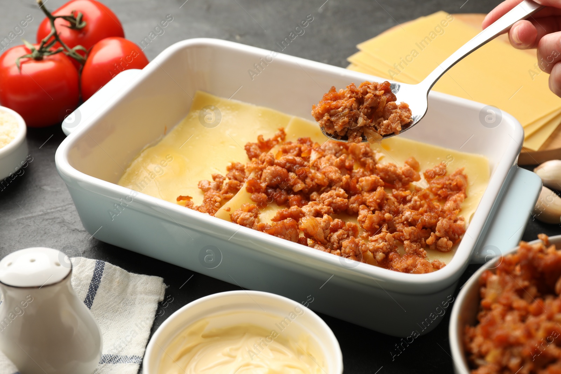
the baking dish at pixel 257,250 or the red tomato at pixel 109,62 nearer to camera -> The baking dish.
